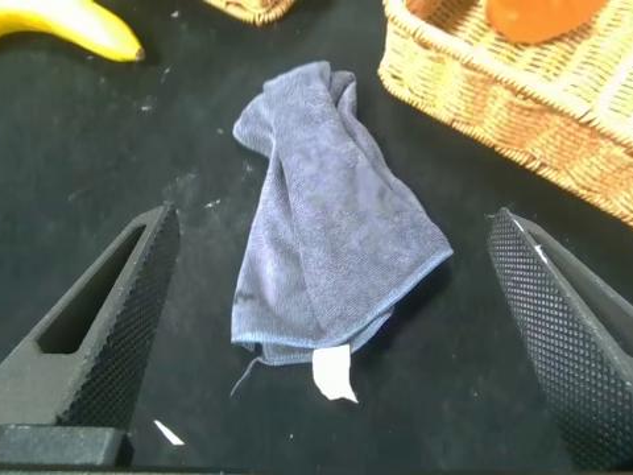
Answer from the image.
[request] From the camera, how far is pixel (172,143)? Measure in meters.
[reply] 0.316
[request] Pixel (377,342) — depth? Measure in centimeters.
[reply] 25.9
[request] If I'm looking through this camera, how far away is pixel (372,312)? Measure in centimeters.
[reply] 23.9
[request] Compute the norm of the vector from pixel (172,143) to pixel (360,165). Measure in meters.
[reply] 0.146
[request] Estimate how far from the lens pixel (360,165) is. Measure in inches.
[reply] 10.5
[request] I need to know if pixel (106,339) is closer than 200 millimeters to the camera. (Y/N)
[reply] Y
